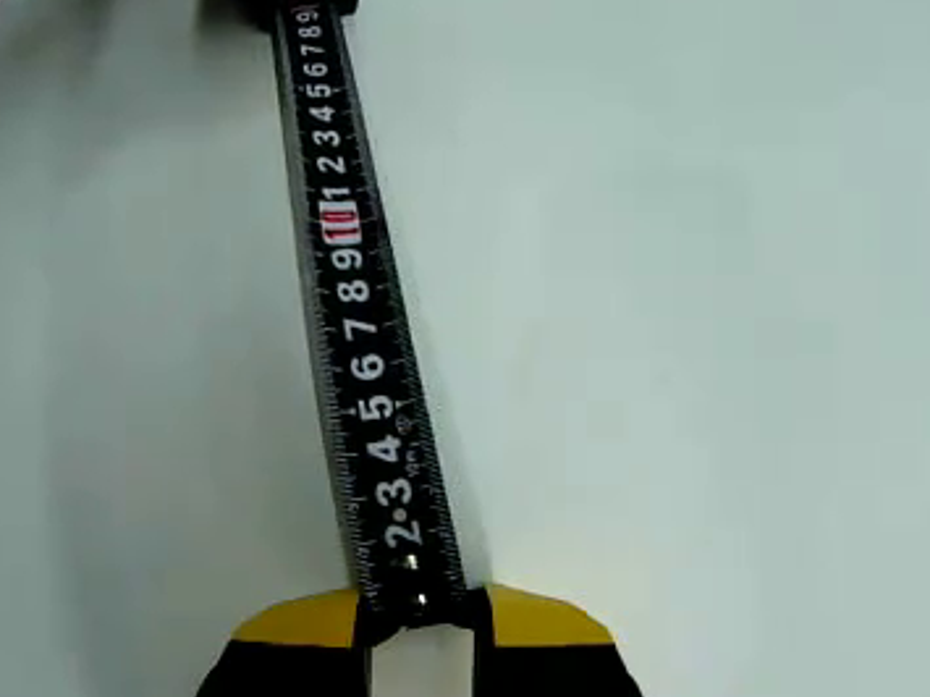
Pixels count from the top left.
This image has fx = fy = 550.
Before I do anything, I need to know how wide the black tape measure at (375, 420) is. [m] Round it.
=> 0.02
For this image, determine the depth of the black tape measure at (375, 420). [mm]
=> 118
